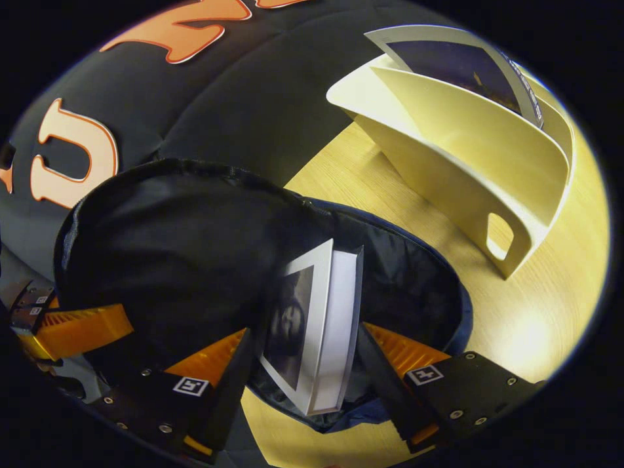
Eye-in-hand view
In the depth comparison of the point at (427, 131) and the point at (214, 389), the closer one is the point at (214, 389).
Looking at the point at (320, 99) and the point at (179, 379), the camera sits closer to the point at (179, 379).
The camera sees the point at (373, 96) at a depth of 18 cm.
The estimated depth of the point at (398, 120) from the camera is 22 cm.
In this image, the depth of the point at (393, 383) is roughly 7 cm.
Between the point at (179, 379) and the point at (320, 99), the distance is 48 cm.
